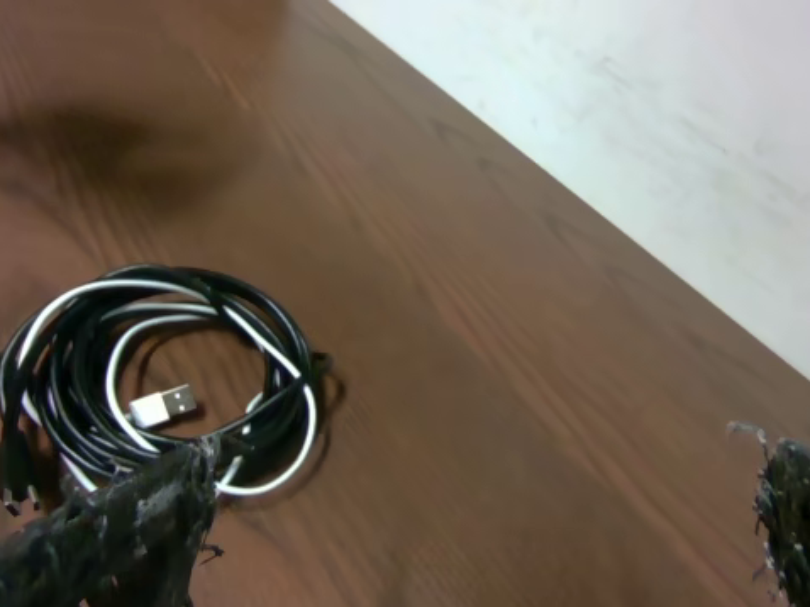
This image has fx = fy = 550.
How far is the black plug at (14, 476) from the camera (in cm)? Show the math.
Actual span ≈ 3.1 cm
Opposite edges: (7, 434), (20, 513)
Apparent span = √((20 − 7)² + (513 − 434)²) = 80 px
Depth = focal length × actual span ÷ apparent span = 550 × 3.1 ÷ 80 = 21.3 cm
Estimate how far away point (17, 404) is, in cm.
22.0
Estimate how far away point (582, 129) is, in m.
0.68
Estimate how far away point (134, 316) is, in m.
0.28
